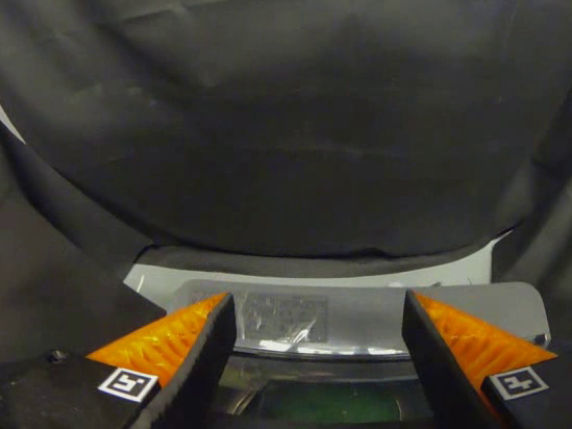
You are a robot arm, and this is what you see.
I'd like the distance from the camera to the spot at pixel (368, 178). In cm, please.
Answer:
79.4 centimeters.
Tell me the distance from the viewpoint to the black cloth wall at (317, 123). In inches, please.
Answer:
26.6 inches.
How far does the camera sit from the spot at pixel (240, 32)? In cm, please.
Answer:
53.6 centimeters.
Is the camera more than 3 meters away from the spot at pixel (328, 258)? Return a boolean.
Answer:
False
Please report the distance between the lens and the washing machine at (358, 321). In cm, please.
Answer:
28.3 centimeters.
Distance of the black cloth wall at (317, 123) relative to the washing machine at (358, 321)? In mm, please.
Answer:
509 millimeters.
